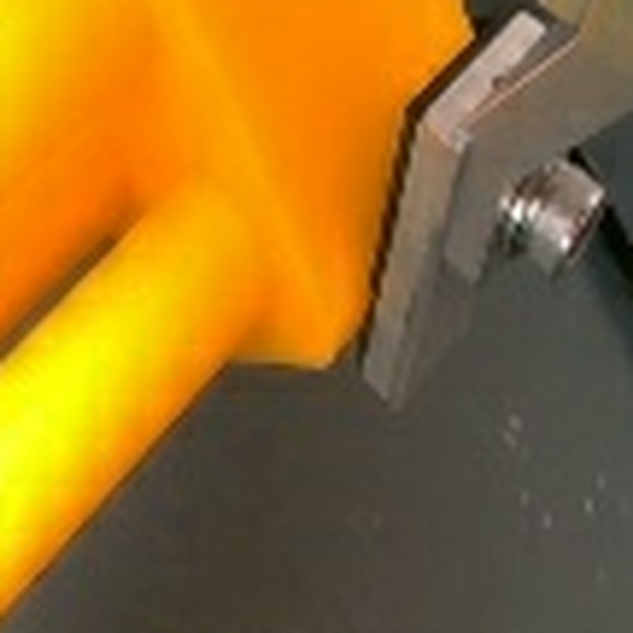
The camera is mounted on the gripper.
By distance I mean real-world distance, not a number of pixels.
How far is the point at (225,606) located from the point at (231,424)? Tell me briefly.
They're about 4.0 cm apart.

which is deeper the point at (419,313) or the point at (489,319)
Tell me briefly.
The point at (489,319), it's more distant.

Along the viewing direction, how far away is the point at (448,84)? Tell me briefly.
The camera is 11.2 cm from the point at (448,84).

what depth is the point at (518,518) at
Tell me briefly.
Close to 25.1 cm.

